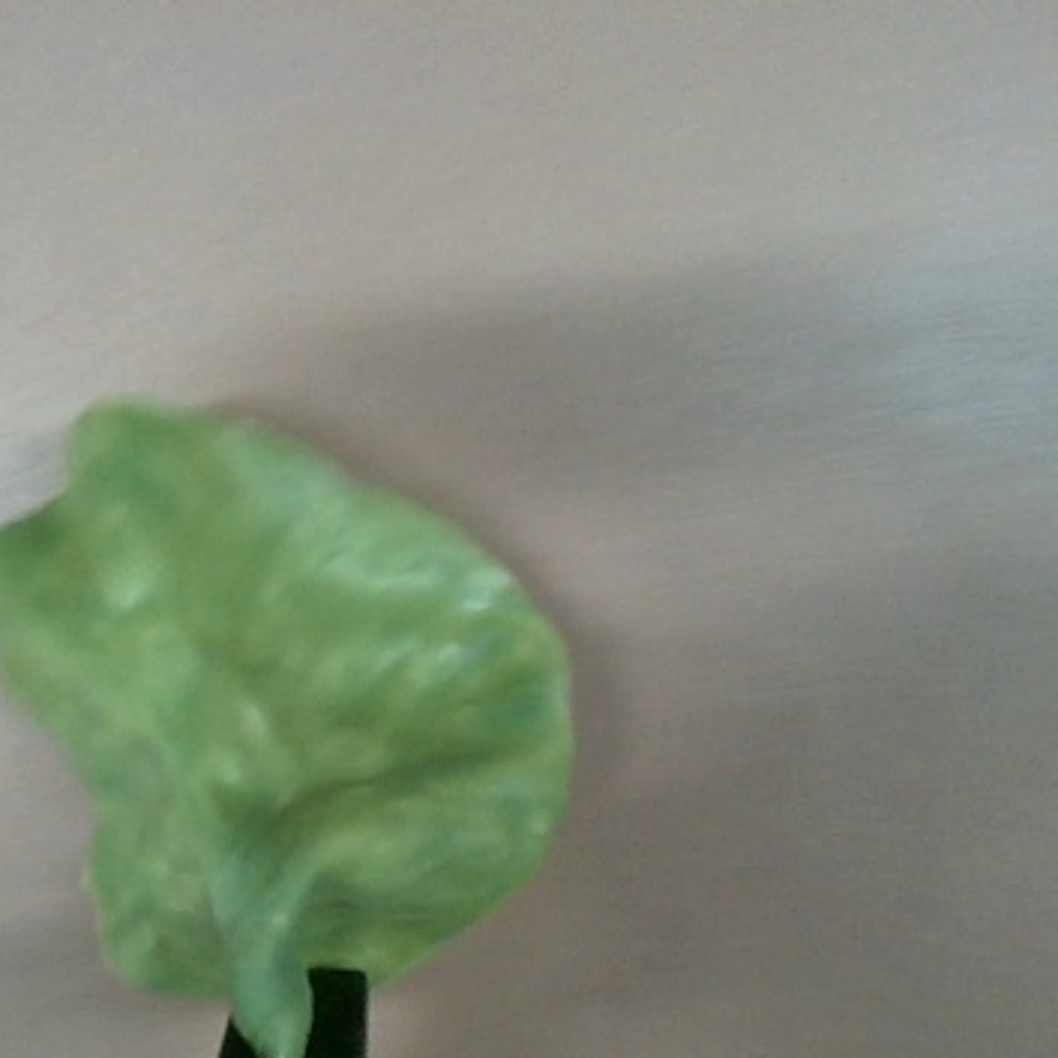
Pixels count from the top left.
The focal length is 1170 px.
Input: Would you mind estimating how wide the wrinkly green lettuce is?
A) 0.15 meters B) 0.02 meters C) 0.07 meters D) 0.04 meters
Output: C) 0.07 meters
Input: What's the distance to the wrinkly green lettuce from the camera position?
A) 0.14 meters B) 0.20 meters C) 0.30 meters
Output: A) 0.14 meters
